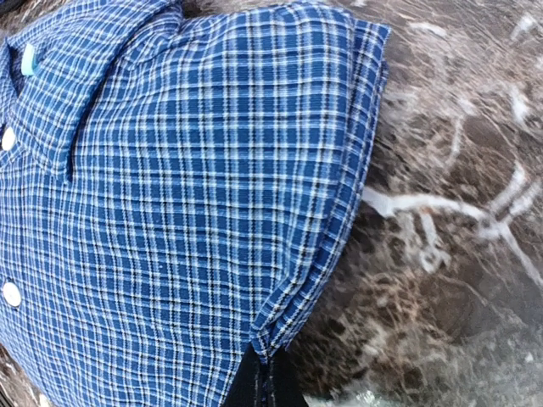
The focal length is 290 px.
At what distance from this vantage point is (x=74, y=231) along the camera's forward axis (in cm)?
11.6

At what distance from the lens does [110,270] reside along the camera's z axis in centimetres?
11.1

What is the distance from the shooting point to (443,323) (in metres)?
0.085

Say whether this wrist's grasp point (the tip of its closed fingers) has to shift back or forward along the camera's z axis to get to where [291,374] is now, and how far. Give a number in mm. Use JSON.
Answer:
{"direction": "back", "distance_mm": 24}

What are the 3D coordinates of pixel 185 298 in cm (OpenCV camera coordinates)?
(-3.0, 3.7, 10.5)

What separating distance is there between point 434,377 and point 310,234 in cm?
7.6

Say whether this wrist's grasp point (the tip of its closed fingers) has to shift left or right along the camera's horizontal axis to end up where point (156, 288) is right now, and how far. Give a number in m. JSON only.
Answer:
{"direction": "left", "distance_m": 0.043}

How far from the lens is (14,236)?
12.9 cm

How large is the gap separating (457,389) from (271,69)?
140 millimetres

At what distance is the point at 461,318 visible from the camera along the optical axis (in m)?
0.083

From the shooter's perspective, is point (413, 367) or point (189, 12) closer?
point (413, 367)

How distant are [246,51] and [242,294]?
87 mm

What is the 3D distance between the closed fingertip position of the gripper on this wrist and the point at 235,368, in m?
0.018

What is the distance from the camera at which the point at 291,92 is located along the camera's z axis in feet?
0.298

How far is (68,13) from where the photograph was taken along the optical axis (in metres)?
0.126

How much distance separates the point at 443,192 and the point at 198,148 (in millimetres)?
88

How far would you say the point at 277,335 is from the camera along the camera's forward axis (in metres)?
0.091

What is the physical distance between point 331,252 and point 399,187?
33 mm

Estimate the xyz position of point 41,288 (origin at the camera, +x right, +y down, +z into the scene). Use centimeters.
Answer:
(-12.3, 4.7, 12.3)

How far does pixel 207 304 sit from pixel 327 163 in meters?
0.067

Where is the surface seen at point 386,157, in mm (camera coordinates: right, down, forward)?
(43, -16, 94)

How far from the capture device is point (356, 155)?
0.292 ft

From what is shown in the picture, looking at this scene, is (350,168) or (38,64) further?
(38,64)

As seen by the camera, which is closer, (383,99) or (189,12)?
(383,99)

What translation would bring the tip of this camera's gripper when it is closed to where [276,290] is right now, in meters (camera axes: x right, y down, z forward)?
(0.004, -0.023, 0.000)
